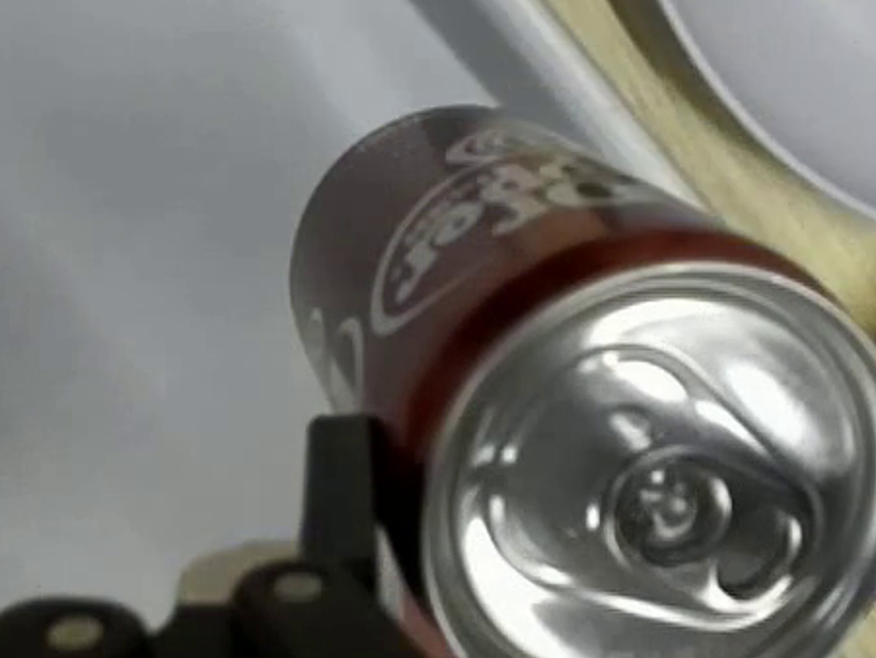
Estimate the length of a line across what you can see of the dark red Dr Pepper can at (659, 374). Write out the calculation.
Actual size ≈ 4.6 cm
Edge pixels: (420, 488), (824, 296)
Apparent size = √((824 − 420)² + (488 − 296)²) = 447 px
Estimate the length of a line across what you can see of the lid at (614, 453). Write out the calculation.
Actual size ≈ 5.0 cm
Edge pixels: (493, 349), (835, 644)
Apparent size = √((835 − 493)² + (644 − 349)²) = 452 px
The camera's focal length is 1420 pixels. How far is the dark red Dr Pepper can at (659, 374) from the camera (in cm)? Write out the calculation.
Depth = focal length × actual size / apparent size = 1420 × 4.6 / 447 = 14.6 cm
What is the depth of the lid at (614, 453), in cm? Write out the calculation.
Depth = focal length × actual size / apparent size = 1420 × 5.0 / 452 = 15.7 cm
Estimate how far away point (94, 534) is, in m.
0.331
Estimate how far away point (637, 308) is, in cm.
14.6
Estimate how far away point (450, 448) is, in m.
0.146
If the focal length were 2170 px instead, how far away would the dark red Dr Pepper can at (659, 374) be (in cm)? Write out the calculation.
Depth = focal length × actual size / apparent size = 2170 × 4.6 / 447 = 22.3 cm
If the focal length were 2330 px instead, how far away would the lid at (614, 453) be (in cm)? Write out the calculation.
Depth = focal length × actual size / apparent size = 2330 × 5.0 / 452 = 25.8 cm
